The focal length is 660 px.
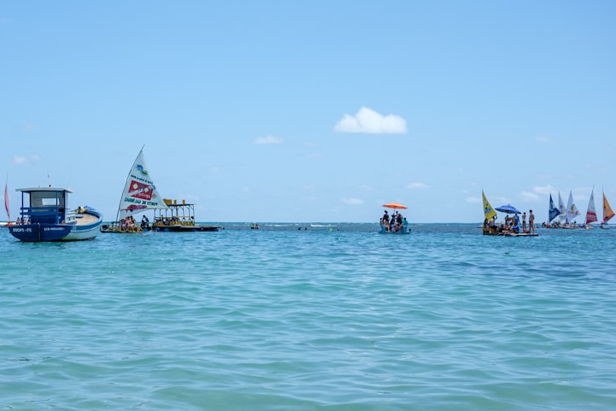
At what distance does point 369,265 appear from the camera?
29906 mm

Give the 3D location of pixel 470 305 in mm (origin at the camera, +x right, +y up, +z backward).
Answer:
(3917, -2421, -16444)

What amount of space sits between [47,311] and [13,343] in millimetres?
3831

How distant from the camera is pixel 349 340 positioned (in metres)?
11.7

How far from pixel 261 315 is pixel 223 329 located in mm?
1841

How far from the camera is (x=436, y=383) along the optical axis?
29.1ft

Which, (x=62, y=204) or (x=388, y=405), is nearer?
(x=388, y=405)

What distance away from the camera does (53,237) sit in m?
48.5

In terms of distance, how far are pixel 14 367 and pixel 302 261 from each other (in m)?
23.6

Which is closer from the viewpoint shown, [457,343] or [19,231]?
[457,343]

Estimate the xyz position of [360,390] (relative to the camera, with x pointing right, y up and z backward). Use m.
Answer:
(0.65, -2.32, -8.47)

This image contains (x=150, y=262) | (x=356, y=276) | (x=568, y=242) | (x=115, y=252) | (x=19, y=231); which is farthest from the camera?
(x=568, y=242)

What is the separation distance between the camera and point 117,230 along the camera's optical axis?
7285 centimetres

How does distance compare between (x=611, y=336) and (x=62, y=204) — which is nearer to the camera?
(x=611, y=336)

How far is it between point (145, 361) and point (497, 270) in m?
20.3

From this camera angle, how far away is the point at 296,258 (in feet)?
114

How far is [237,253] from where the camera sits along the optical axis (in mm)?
39404

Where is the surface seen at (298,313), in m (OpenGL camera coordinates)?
(-0.22, -2.39, -14.75)

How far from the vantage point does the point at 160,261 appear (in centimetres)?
3162

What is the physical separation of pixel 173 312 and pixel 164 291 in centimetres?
386

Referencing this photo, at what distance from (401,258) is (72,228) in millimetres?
27069

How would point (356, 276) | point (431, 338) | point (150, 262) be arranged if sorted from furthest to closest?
1. point (150, 262)
2. point (356, 276)
3. point (431, 338)

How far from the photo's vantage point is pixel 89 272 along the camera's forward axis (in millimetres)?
25468
